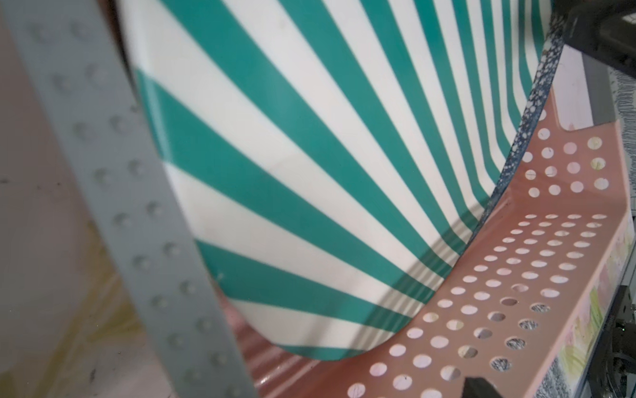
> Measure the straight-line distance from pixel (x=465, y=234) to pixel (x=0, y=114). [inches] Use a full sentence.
The direct distance between pixel (x=465, y=234) and pixel (x=0, y=114) works out to 8.4 inches.
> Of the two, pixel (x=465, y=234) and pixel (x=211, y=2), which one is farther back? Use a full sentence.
In this photo, of pixel (x=465, y=234) and pixel (x=211, y=2), the more distant one is pixel (x=465, y=234).
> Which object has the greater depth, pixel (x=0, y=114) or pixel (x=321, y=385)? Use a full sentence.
Comparing pixel (x=321, y=385) and pixel (x=0, y=114), the more distant object is pixel (x=321, y=385).
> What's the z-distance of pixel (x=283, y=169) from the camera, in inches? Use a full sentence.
Looking through the camera, pixel (x=283, y=169) is about 3.7 inches away.
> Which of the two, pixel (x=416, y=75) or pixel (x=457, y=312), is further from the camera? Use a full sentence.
Of the pair pixel (x=416, y=75) and pixel (x=457, y=312), the one farther out is pixel (x=457, y=312).
